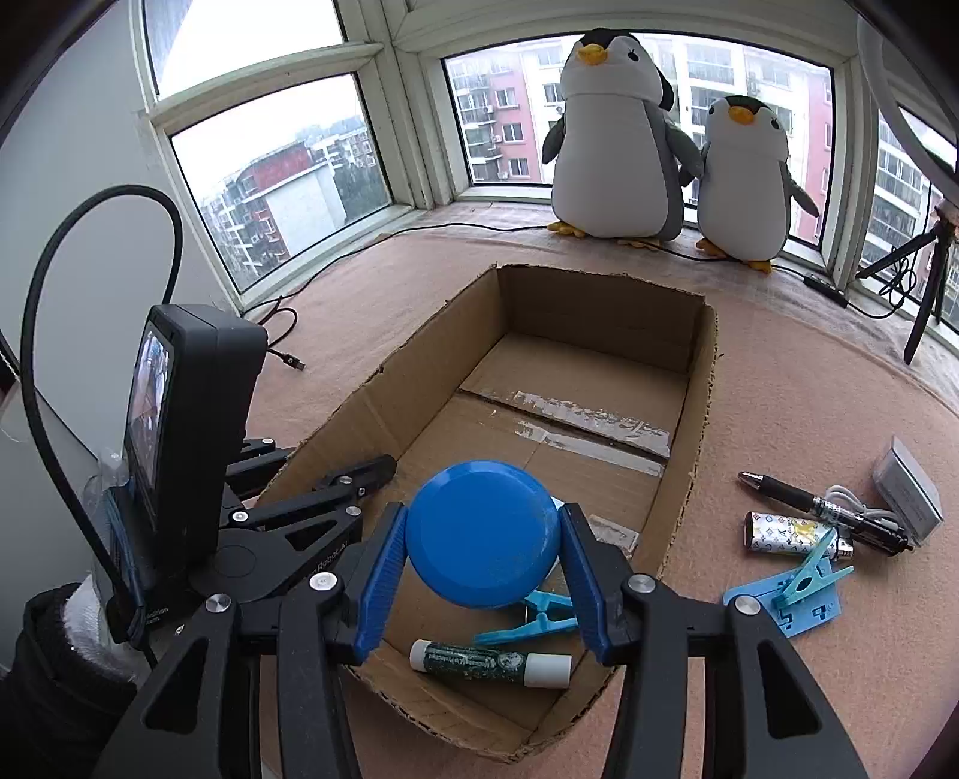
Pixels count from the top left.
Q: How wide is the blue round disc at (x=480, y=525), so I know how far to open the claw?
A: 4.6 centimetres
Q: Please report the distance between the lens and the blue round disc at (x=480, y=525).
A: 10.6 centimetres
